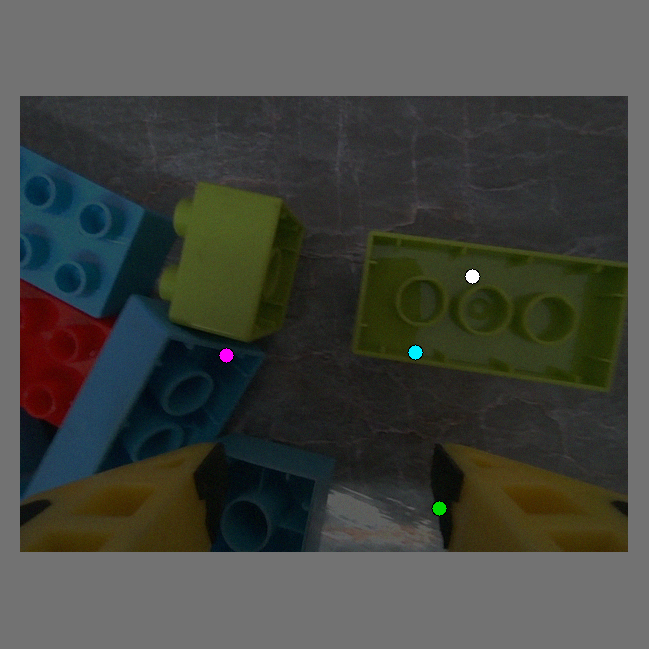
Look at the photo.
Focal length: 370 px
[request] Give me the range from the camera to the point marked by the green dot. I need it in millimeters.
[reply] 89
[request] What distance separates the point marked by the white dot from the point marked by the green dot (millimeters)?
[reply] 59
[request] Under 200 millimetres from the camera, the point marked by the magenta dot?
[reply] Yes
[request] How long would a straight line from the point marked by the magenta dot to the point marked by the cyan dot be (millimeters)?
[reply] 51
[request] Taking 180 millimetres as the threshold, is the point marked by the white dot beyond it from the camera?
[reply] No
